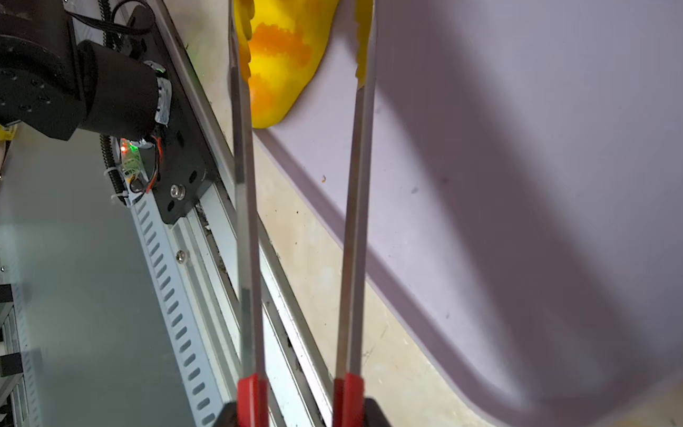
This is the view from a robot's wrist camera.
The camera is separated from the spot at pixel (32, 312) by 453 mm.
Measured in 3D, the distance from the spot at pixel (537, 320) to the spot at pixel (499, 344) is 17 mm.
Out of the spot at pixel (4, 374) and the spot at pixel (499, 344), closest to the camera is the spot at pixel (499, 344).
